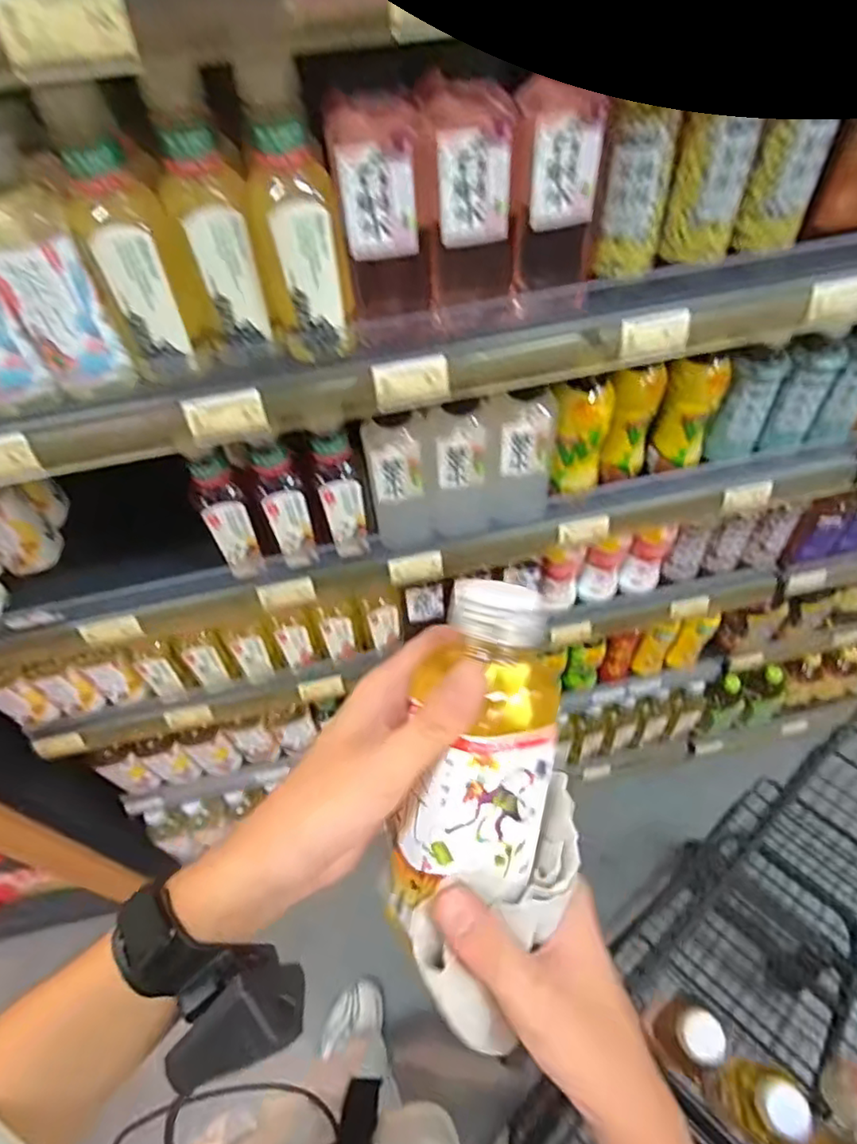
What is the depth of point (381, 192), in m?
0.48
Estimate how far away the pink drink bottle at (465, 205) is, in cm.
51.4
